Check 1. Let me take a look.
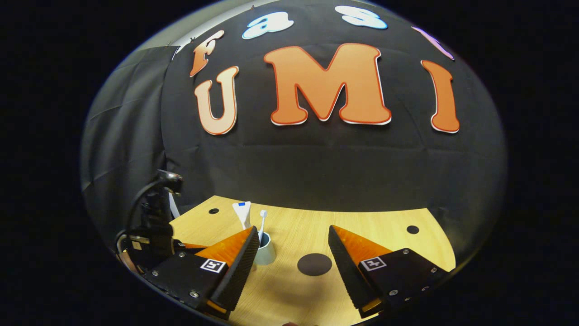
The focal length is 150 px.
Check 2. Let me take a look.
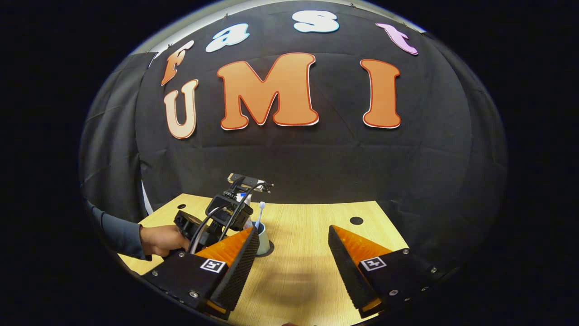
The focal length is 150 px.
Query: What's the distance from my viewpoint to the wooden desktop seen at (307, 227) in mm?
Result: around 500 millimetres
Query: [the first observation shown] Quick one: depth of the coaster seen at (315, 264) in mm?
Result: around 320 millimetres
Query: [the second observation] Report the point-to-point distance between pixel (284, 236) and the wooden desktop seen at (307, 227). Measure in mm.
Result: around 97 millimetres
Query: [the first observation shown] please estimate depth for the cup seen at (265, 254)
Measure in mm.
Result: around 309 millimetres
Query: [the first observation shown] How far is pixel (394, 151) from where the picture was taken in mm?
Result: around 374 millimetres
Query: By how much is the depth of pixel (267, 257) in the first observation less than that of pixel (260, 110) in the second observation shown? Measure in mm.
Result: 167 millimetres
